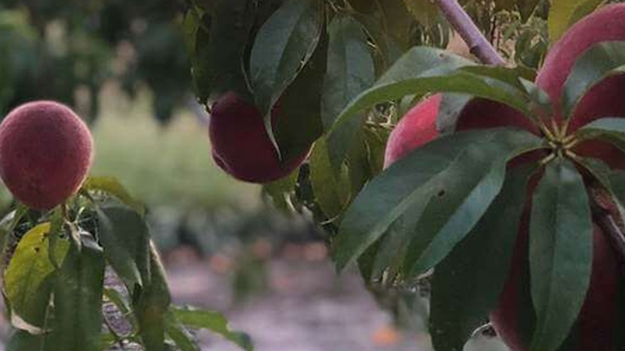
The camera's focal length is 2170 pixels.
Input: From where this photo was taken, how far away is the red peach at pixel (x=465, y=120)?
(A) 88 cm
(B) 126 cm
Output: (A) 88 cm
